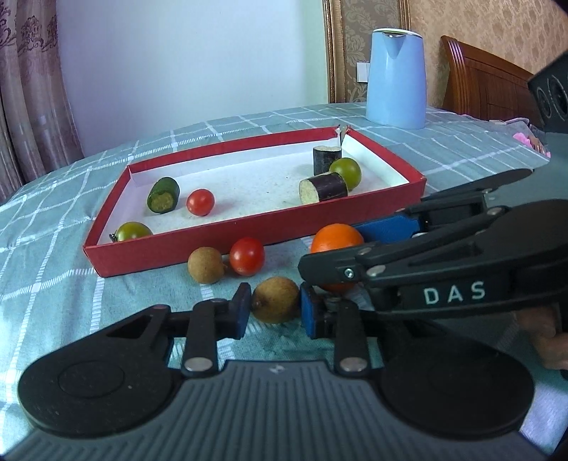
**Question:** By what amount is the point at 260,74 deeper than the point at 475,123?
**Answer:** The gap is 15.5 inches.

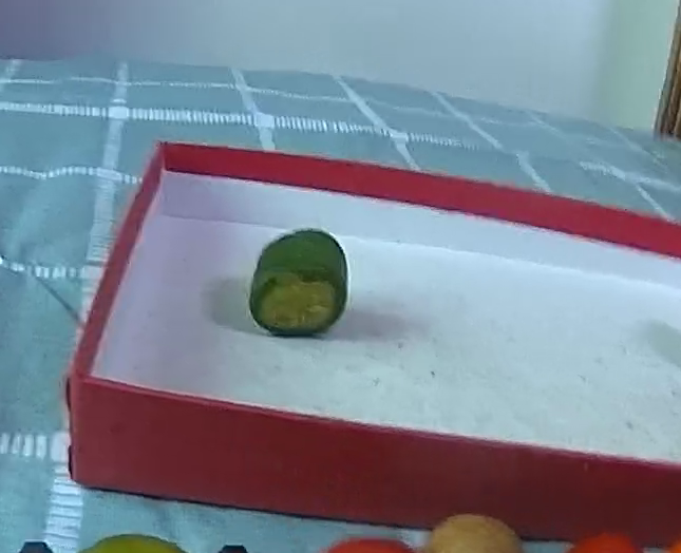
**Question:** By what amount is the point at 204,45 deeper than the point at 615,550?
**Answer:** The gap is 38.6 inches.

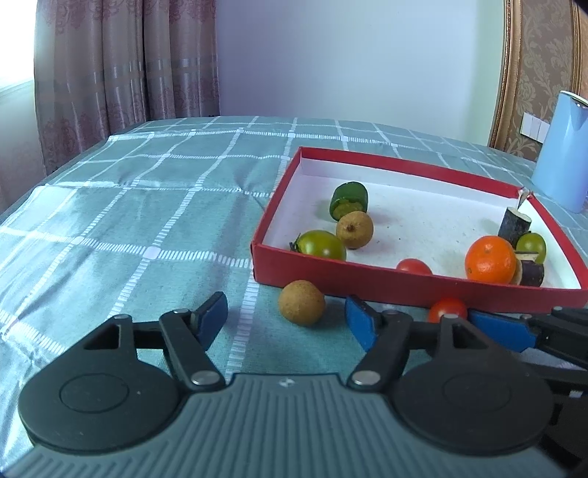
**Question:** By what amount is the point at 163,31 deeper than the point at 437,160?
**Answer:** The gap is 11.5 inches.

